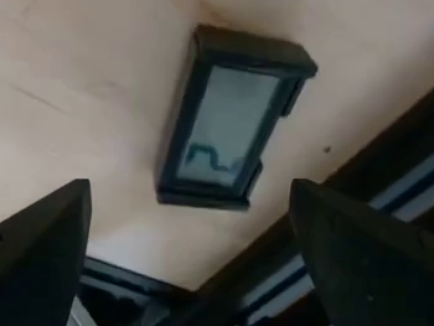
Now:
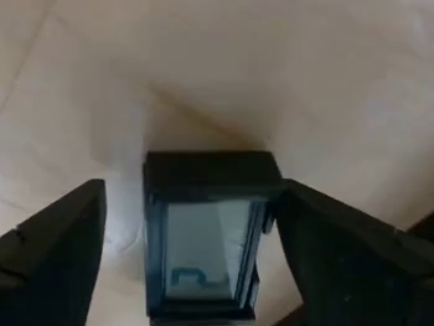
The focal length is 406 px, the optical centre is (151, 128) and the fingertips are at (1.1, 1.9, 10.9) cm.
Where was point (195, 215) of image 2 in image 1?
[230, 88]
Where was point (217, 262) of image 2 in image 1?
[232, 144]
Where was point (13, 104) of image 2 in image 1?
out of view
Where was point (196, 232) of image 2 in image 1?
[224, 108]
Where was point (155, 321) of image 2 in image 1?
[163, 197]
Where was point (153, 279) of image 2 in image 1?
[171, 154]
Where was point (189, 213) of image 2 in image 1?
[226, 86]
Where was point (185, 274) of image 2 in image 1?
[200, 151]
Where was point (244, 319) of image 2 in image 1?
[240, 204]
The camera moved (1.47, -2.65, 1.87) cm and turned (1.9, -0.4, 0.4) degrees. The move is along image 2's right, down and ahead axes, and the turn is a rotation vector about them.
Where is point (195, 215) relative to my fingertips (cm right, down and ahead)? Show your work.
Same point in image 1: (230, 88)
Lens distortion: small
Corrected for the turn = (230, 88) rotated by (-1.9, 0.4, -0.4) degrees = (232, 101)
Parallax in y = 101 − 215 = -114 px
Pixels from centre = 101 − 128 = -27 px
Depth = (focal length × move down − pixels from centre × move ahead) / parallax = (406 × (-2.65) − (-27) × 1.87) / (-114) = (-1075.9 − (-50.49)) / (-114) = -1025.41 / (-114) = 9.0 cm
Right of the camera = (x − centre x) × depth / focal length = (195 − 151) × 9.0 / 406 = 1.0 cm
Down from the camera = (y − centre y) × depth / focal length = (215 − 128) × 9.0 / 406 = 1.9 cm
From the fingertips = (right, down, depth) − fingertips = (1.0, 1.9, 9.0) − (1.1, 1.9, 10.9) = (-0.1, 0.0, -1.9) cm
Is that point where the fingertips would close? yes
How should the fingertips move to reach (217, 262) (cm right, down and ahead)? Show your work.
Same point in image 1: (232, 144)
Lens distortion: small
Corrected for the turn = (232, 144) rotated by (-1.9, 0.4, -0.4) degrees = (235, 157)
Parallax in y = 157 − 262 = -105 px
Pixels from centre = 157 − 128 = 29 px
Depth = (focal length × move down − pixels from centre × move ahead) / parallax = (406 × (-2.65) − 29 × 1.87) / (-105) = (-1075.9 − 54.23) / (-105) = -1130.13 / (-105) = 10.8 cm
Right of the camera = (x − centre x) × depth / focal length = (217 − 151) × 10.8 / 406 = 1.8 cm
Down from the camera = (y − centre y) × depth / focal length = (262 − 128) × 10.8 / 406 = 3.6 cm
From the fingertips = (right, down, depth) − fingertips = (1.8, 3.6, 10.8) − (1.1, 1.9, 10.9) = (0.7, 1.7, -0.1) cm
Is that point where the fingertips would close? maybe
